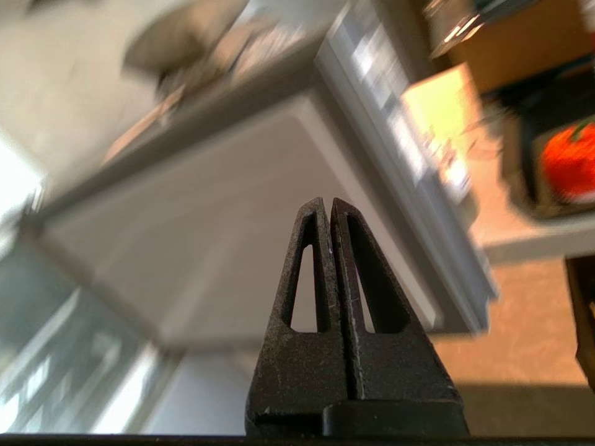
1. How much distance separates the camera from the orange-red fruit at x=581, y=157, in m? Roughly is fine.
The orange-red fruit at x=581, y=157 sits about 0.45 meters away.
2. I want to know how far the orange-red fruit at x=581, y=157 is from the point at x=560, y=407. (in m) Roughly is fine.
roughly 0.91 meters
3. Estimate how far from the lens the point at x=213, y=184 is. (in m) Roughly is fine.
Roughly 0.43 meters.
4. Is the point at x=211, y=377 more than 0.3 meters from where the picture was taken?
yes
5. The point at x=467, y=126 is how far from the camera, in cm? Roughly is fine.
71 centimeters or so.
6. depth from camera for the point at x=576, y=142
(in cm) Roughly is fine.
Looks like 47 centimeters.
